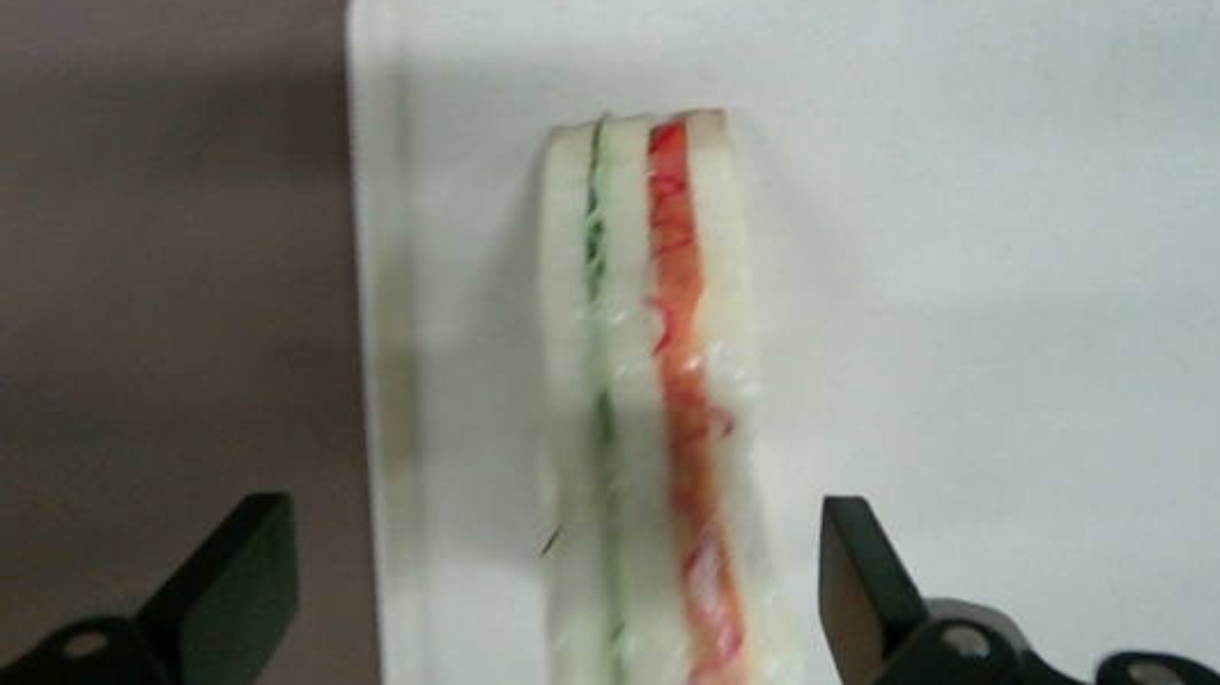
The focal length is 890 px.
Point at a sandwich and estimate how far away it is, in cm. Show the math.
Position in the image: (655, 440)
Endpoints: (538, 447), (751, 433)
Size in pixels = sqrt((751 - 538)^2 + (447 - 433)^2) = 213 px
Real size ≈ 4.8 cm
Distance from the camera = focal length * real size / size in pixels = 890 * 4.8 / 213 = 20.1 cm
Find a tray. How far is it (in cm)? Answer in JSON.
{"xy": [1085, 166], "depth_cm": 25.4}
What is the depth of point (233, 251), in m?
0.248
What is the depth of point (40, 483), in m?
0.263
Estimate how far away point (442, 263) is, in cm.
24.9
